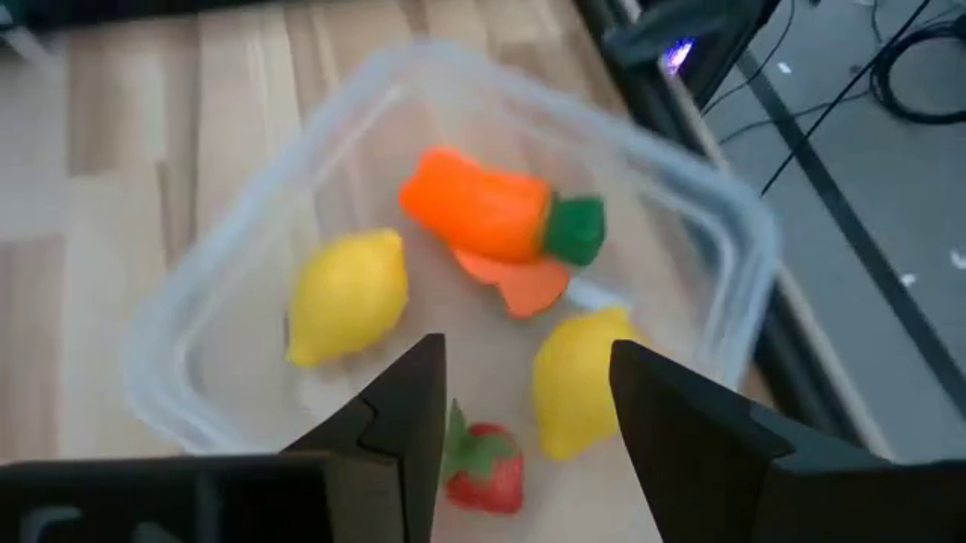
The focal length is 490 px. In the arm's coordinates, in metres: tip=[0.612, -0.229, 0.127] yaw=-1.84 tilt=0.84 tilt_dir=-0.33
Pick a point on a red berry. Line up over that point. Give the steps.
Red berry: at (486, 463)
Where the gripper would land: (491, 426)
Offset right in the picture ≈ -0.002 m
Offset up in the picture ≈ -0.014 m
Picture right, in the arm's axes = (cos(yaw), sin(yaw)) = (cos(-1.84), sin(-1.84)) = (-0.266, -0.964)
Picture up, in the arm's axes = (-sin(yaw), cos(yaw)) = (0.964, -0.266)
Move = offset right · picture right + offset up · picture up = -0.002 · (-0.266, -0.964) + (-0.014) · (0.964, -0.266) = (-0.013, 0.006) m
Target = tip + move = (0.612, -0.229) + (-0.013, 0.006) = (0.599, -0.223) m
Distance to move = √((-0.013)² + 0.006²) = 0.014 m
Lined up before moving (within 0.02 m)? 0.014 < 0.02, so yes
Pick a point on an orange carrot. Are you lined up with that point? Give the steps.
Orange carrot: at (486, 211)
Where the gripper would land: (491, 426)
Offset right in the picture ≈ -0.003 m
Offset up in the picture ≈ 0.084 m
Picture right, in the arm's axes = (cos(yaw), sin(yaw)) = (cos(-1.84), sin(-1.84)) = (-0.266, -0.964)
Picture up, in the arm's axes = (-sin(yaw), cos(yaw)) = (0.964, -0.266)
Move = offset right · picture right + offset up · picture up = -0.003 · (-0.266, -0.964) + 0.084 · (0.964, -0.266) = (0.082, -0.019) m
Target = tip + move = (0.612, -0.229) + (0.082, -0.019) = (0.694, -0.248) m
Distance to move = √(0.082² + (-0.019)²) = 0.084 m
Lined up (within 0.02 m)? 0.084 ≥ 0.02, so no
